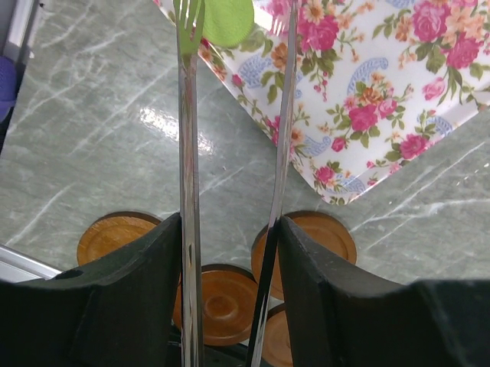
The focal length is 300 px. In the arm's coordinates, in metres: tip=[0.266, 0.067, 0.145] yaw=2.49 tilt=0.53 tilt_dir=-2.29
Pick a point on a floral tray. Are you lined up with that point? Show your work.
Floral tray: at (393, 73)
Spot straight below the gripper: (233, 153)
Gap right in the picture ~ 0.135 m
Gap up in the picture ~ 0.072 m
Picture right, in the arm's axes = (cos(yaw), sin(yaw)) = (cos(2.49), sin(2.49)) = (-0.795, 0.606)
Picture up, in the arm's axes = (-sin(yaw), cos(yaw)) = (-0.606, -0.795)
Move = gap right * picture right + gap up * picture up = 0.135 * (-0.795, 0.606) + 0.072 * (-0.606, -0.795) = (-0.151, 0.025) m
Goal = tip + move = (0.266, 0.067) + (-0.151, 0.025) = (0.115, 0.092) m
Distance to move = sqrt((-0.151)**2 + 0.025**2) = 0.153 m
Lined up (within 0.02 m)? 0.153 >= 0.02, so no
